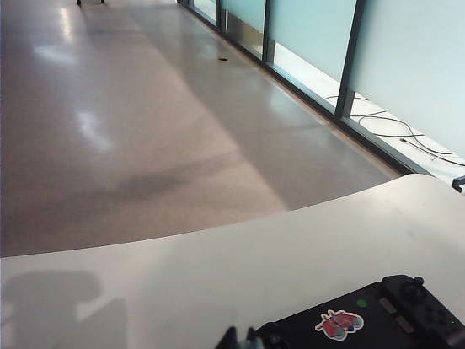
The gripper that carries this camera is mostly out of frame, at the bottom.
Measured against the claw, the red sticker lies right.
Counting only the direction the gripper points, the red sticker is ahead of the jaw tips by 207 mm.
